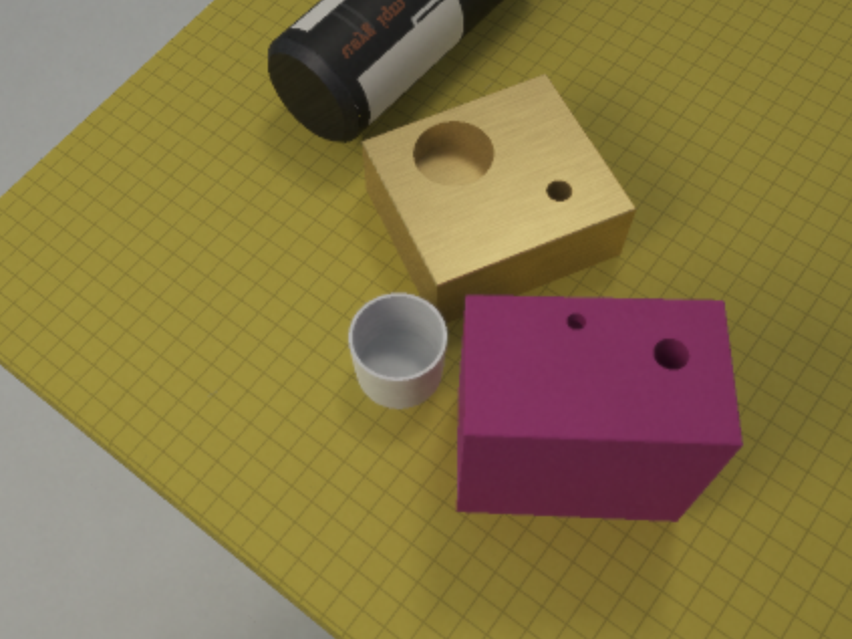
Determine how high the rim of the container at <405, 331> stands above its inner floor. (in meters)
0.026 m
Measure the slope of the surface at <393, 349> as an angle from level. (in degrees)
0°
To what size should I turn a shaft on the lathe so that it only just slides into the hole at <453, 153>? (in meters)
0.032 m
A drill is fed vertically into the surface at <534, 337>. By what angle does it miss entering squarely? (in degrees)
0°
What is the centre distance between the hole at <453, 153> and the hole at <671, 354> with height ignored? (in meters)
0.126 m
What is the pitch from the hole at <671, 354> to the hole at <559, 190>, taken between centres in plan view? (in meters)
0.093 m
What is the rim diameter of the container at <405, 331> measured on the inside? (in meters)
0.033 m
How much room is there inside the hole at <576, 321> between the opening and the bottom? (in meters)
0.005 m
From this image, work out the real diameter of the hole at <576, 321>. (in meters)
0.006 m
